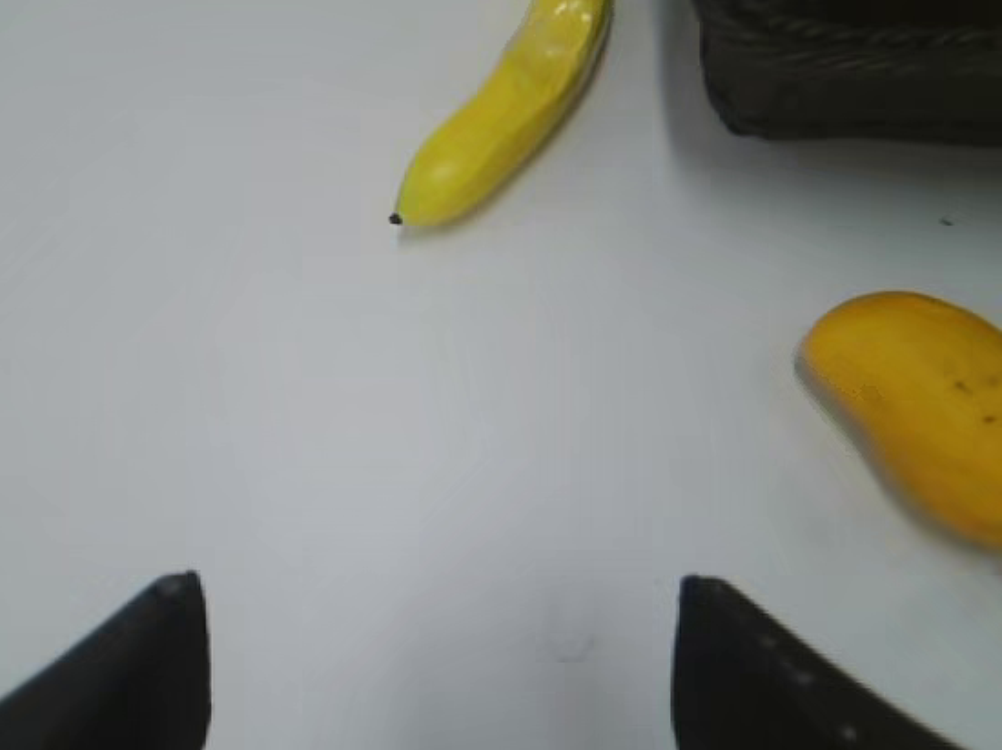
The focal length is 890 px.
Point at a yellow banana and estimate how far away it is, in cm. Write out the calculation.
Location: (501, 111)
Edge pixels: (478, 90), (547, 141)
Size in the image = sqrt((547 - 478)^2 + (141 - 90)^2) = 86 px
Actual size ≈ 3.5 cm
Distance = focal length * actual size / size in the image = 890 * 3.5 / 86 = 36.2 cm
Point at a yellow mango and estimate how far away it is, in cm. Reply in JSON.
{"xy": [911, 410], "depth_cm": 32.0}
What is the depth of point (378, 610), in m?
0.359
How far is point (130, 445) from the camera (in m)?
0.377
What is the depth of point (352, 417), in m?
0.375
